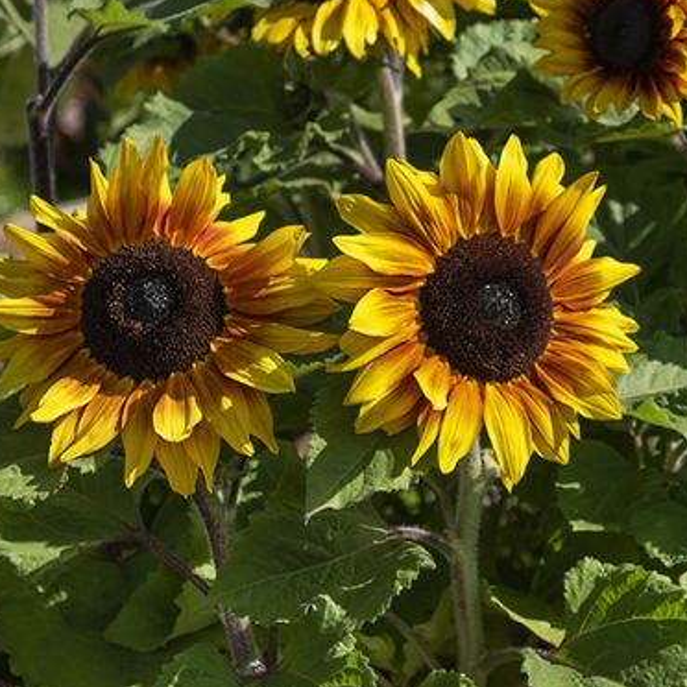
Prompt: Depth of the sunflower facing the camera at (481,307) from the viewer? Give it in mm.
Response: 1075 mm

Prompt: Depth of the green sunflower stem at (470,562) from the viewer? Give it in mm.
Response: 1207 mm

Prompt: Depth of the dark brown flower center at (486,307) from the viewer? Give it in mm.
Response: 1076 mm

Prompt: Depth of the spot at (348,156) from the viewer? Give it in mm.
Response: 1355 mm

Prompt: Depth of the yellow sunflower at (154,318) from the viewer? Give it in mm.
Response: 1078 mm

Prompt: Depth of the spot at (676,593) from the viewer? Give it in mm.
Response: 1175 mm

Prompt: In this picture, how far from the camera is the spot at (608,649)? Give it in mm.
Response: 1181 mm

